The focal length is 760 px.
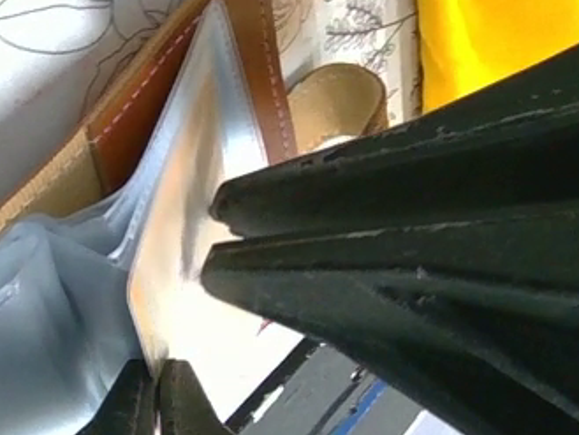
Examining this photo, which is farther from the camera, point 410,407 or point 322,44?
point 410,407

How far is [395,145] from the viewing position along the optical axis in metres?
0.140

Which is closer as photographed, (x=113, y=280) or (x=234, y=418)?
(x=113, y=280)

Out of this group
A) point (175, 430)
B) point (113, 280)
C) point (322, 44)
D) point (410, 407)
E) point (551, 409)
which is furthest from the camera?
point (410, 407)

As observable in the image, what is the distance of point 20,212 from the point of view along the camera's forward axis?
0.125 meters

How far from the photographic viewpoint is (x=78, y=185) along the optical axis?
132mm

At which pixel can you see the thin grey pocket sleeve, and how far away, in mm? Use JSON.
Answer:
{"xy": [197, 192], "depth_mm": 148}

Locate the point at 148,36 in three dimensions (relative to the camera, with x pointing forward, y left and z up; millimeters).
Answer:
(142, 27, 34)

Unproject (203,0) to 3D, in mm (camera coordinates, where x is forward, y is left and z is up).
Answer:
(145, 17, 41)

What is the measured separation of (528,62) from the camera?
216 mm

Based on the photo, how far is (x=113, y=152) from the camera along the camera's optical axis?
0.137 metres

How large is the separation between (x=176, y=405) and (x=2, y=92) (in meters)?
0.058

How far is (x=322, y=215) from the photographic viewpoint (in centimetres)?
14.9

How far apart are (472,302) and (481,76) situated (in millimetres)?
110

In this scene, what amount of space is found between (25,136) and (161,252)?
0.102 feet

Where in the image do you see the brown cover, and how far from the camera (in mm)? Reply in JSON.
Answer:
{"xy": [162, 69], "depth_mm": 140}

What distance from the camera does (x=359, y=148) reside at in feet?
0.468

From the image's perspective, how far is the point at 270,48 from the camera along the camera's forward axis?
160 mm

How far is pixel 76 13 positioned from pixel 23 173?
29 millimetres
